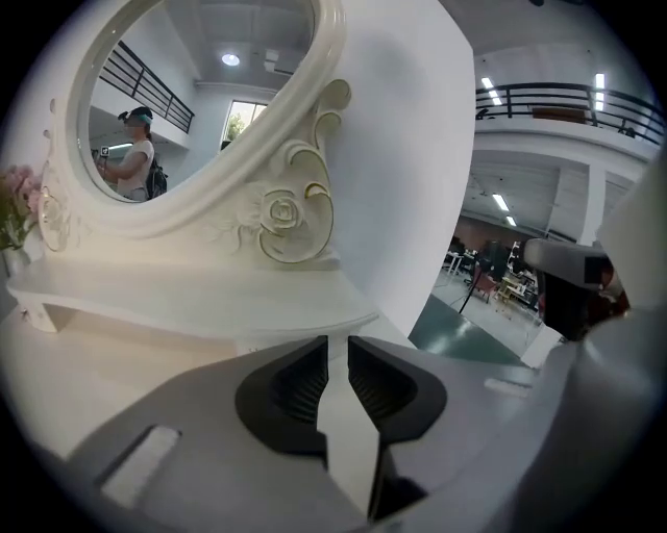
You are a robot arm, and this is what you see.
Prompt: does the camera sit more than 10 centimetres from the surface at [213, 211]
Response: yes

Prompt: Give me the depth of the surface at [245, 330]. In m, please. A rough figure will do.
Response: 0.13 metres

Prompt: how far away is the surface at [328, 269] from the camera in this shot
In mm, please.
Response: 294 millimetres

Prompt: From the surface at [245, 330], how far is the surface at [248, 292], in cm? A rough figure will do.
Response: 7 centimetres

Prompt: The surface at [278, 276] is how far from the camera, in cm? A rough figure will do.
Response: 24 centimetres

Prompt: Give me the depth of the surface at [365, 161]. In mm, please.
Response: 290 millimetres

